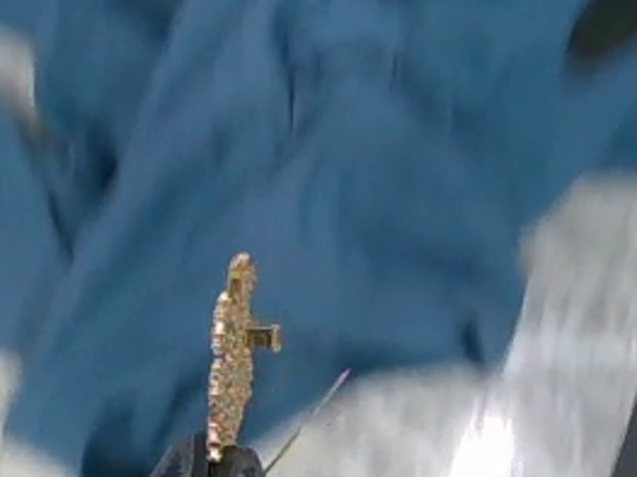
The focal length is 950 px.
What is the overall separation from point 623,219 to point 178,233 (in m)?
0.205

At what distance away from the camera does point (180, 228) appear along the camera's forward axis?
0.337m

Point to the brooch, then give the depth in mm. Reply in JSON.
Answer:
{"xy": [233, 361], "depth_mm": 140}

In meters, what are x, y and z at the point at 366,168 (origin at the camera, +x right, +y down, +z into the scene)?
(0.015, -0.022, 0.315)

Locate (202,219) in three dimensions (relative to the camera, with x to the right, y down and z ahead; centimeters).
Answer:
(-4.1, -0.6, 33.4)

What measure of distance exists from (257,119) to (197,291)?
0.063 m

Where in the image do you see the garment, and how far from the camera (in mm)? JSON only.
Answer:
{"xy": [289, 83], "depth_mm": 321}

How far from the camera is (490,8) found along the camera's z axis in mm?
358

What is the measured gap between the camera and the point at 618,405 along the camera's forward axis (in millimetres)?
428

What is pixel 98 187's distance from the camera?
1.320 ft

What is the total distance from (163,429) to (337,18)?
167 mm

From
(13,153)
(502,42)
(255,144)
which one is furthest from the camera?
(13,153)

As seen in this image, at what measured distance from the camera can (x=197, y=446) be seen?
13.5cm

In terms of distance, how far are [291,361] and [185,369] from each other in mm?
60

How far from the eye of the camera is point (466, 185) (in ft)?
1.104

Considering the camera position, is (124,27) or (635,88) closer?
(635,88)

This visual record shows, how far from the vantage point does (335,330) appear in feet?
1.051

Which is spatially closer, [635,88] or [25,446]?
[25,446]

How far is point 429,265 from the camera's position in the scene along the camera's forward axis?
334 mm
